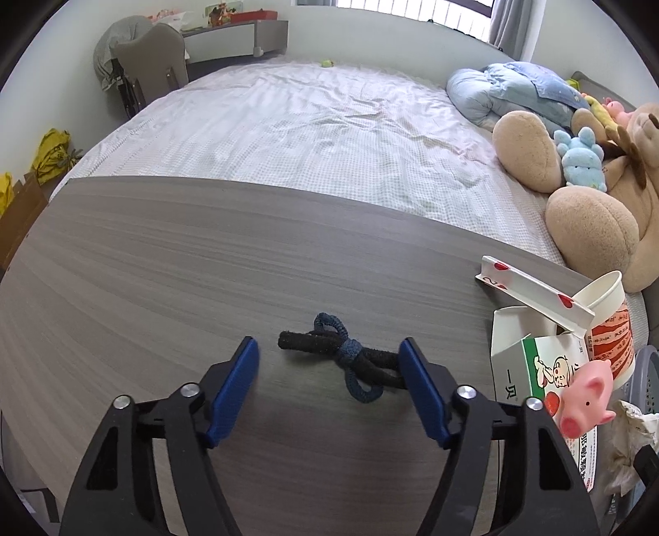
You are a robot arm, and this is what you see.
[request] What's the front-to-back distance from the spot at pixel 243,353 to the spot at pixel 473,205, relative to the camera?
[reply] 280 mm
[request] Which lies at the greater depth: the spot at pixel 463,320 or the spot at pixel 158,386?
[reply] The spot at pixel 463,320
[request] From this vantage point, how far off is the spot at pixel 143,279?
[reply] 137 mm
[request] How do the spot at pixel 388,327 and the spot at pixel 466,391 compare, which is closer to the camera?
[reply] The spot at pixel 466,391
